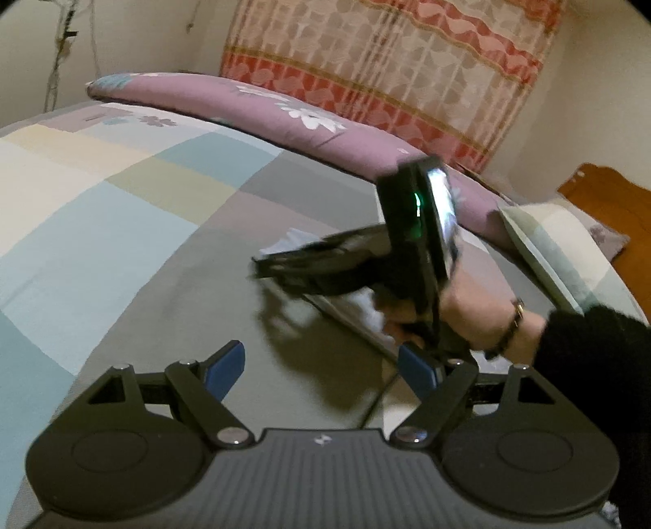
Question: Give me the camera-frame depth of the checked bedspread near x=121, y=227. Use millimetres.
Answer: Somewhere near 284 mm.

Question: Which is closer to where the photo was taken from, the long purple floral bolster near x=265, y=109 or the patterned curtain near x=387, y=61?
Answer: The long purple floral bolster is closer.

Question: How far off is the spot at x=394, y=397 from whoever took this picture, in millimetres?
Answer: 255 mm, roughly.

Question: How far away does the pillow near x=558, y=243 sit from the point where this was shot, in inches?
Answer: The camera is 24.6 in from the pillow near x=558, y=243.

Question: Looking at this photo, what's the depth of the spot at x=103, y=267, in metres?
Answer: I'd estimate 0.235 m.

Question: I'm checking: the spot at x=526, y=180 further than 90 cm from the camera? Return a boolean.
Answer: true

